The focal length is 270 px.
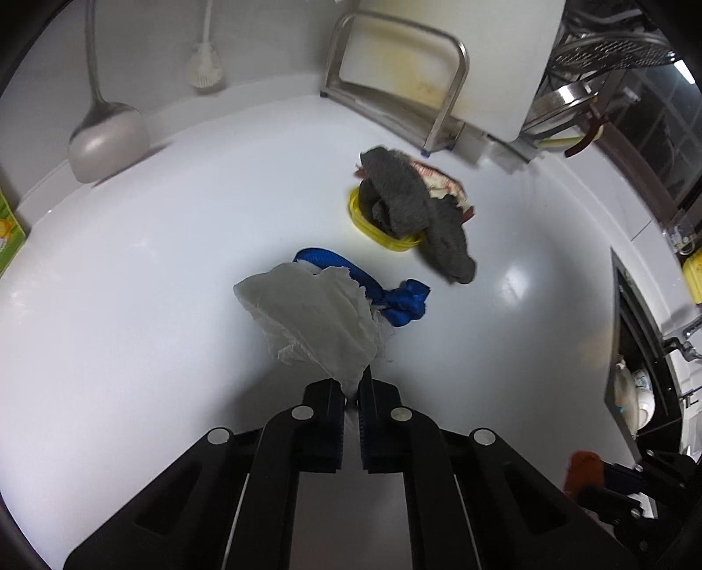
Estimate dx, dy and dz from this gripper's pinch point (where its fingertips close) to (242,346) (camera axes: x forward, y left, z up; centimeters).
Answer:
(1.8, 6.5, 0.3)

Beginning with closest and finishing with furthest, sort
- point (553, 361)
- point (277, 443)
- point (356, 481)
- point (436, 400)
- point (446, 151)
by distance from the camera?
point (277, 443)
point (356, 481)
point (436, 400)
point (553, 361)
point (446, 151)

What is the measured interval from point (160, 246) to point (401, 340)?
0.192 m

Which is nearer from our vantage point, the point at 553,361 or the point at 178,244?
the point at 178,244

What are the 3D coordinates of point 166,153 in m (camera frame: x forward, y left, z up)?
(0.222, 0.211, 0.159)

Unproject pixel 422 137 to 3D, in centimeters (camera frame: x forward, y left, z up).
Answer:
(29.6, -9.1, 20.0)

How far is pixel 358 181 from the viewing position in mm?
249

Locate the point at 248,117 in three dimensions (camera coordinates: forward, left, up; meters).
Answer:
(0.284, 0.138, 0.235)

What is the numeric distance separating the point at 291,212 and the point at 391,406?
174 mm

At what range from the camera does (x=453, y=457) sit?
65 millimetres

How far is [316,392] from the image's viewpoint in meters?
0.089

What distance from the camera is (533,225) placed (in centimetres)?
30.1

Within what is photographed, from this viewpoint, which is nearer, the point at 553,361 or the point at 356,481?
the point at 356,481

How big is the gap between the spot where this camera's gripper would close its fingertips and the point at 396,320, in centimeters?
5.1

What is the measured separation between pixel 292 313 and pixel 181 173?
22.8cm

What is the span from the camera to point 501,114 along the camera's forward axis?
0.706 feet

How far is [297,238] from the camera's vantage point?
0.646 ft

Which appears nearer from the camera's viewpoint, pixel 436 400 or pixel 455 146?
pixel 436 400

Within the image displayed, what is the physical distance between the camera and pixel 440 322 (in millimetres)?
188

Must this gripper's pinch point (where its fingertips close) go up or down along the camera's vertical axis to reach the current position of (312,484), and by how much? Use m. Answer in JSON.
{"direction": "down", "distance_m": 0.069}

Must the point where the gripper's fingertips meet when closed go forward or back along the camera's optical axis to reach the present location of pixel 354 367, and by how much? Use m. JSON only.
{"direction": "back", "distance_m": 0.037}

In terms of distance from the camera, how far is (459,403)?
0.159m

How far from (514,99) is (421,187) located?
0.648 feet

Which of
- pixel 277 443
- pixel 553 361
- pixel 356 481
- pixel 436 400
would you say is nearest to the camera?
pixel 277 443

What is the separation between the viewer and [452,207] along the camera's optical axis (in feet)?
0.689

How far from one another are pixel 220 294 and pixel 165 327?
0.044 metres

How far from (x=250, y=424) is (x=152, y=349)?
0.258 feet
